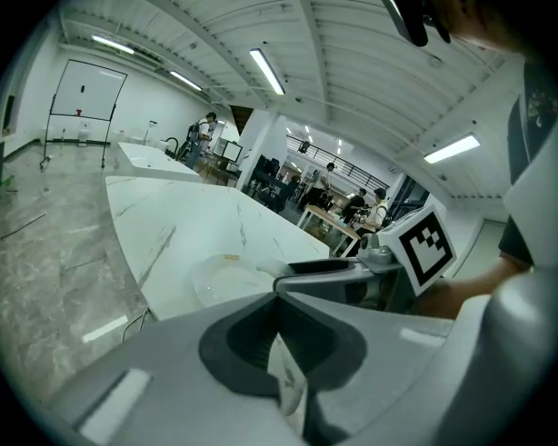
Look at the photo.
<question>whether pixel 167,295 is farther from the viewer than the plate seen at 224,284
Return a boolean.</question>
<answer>False</answer>
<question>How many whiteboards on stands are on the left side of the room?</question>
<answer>There is one whiteboard on a stand.</answer>
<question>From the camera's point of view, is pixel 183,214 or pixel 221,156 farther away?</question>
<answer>Pixel 221,156.</answer>
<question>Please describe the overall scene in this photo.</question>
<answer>This is a wide, fisheye view of a bright indoor workspace with white walls, a ribbed white ceiling and a shiny grey floor. A grey gripper fills the foreground in front of a white table with marble-like veins. Several people are at work in the background, and a whiteboard stands on the far left.</answer>
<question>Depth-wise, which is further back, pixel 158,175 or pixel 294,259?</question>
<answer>Pixel 158,175.</answer>
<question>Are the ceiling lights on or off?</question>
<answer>The ceiling lights are on.</answer>
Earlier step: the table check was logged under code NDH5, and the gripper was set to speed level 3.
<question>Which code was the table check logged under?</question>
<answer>NDH5</answer>
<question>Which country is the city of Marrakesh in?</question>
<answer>Marrakesh is in Morocco.</answer>
